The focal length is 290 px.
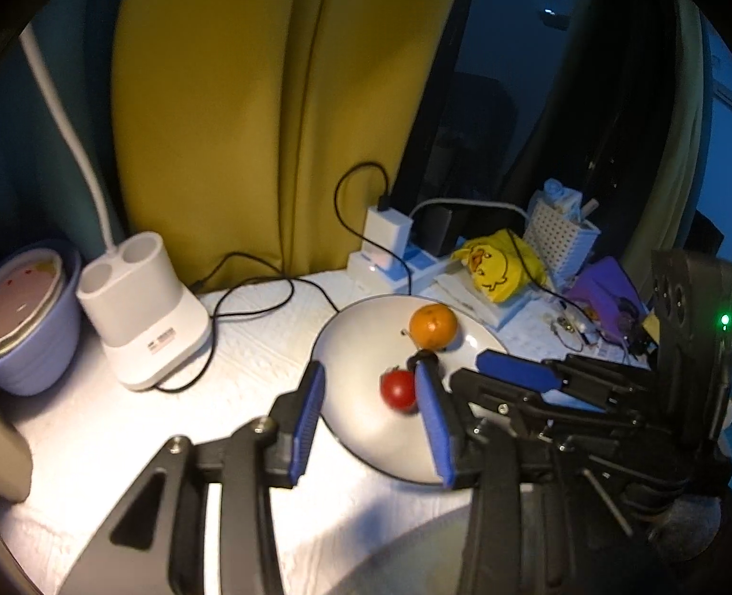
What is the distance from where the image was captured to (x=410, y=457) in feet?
0.59

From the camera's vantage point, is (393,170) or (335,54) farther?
(393,170)

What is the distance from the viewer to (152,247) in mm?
191

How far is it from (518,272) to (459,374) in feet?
0.66

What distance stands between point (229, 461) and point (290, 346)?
7.34 inches

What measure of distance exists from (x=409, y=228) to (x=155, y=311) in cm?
25.7

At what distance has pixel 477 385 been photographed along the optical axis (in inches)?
5.71

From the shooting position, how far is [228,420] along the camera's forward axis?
0.591 feet

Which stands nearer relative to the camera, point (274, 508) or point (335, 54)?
point (274, 508)

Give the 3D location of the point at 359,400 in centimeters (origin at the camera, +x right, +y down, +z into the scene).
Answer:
(-0.5, 7.8, 21.2)

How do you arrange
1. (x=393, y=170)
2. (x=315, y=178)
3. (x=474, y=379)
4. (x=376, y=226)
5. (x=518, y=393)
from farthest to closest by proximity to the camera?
(x=376, y=226), (x=393, y=170), (x=315, y=178), (x=474, y=379), (x=518, y=393)

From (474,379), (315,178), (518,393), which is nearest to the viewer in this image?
(518,393)

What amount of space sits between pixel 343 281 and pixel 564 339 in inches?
11.54

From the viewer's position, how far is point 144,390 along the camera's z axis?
0.17m

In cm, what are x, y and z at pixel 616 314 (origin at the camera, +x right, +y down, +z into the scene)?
(38.4, 2.6, 32.5)

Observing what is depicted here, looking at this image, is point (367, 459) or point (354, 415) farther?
point (354, 415)

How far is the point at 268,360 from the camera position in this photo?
0.23 metres

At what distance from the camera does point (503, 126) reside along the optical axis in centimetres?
44.3

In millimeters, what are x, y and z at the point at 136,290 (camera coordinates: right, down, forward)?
(-180, -6, 177)

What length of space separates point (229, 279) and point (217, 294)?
0.02 meters

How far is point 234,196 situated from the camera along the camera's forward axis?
0.22 meters

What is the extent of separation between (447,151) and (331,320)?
1.291 ft

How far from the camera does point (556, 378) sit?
0.15m
